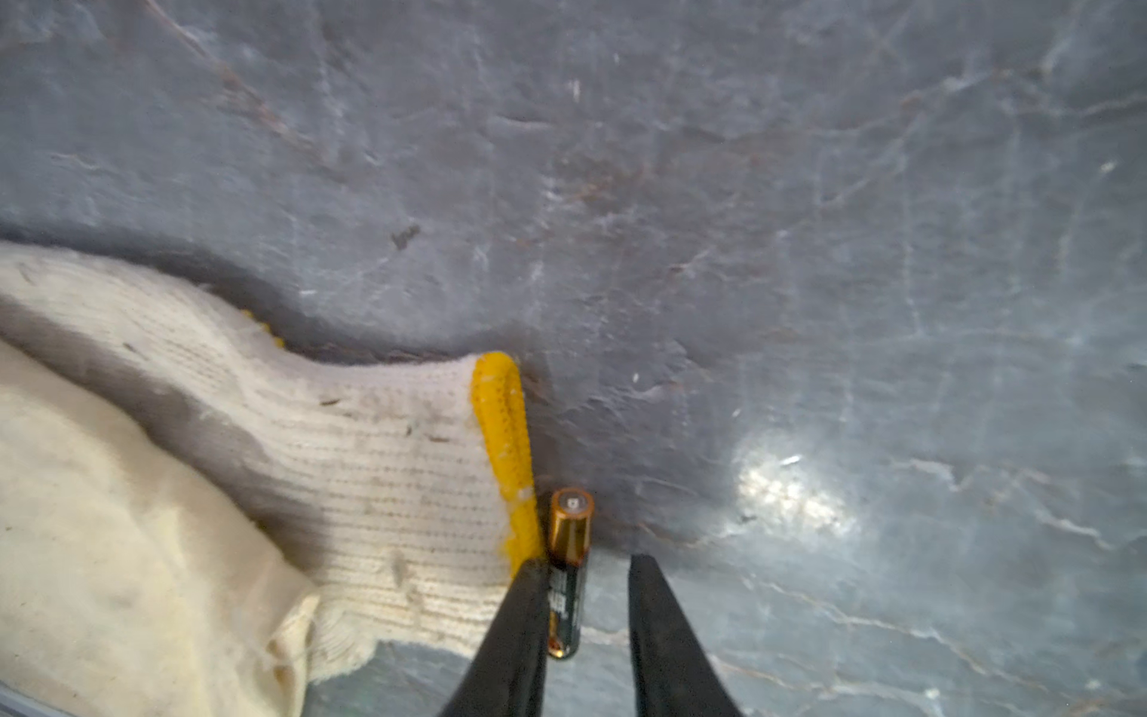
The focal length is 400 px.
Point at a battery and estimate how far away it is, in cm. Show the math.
Pixel: (571, 503)
Endpoints: (560, 659), (573, 488)
Span in pixels = √((573 - 560)² + (659 - 488)²) = 171 px
Actual span ≈ 4.1 cm
Depth = focal length · actual span / span in pixels = 400 · 4.1 / 171 = 9.6 cm
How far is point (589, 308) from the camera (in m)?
0.09
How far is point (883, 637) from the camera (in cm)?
10.0
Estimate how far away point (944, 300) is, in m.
0.08
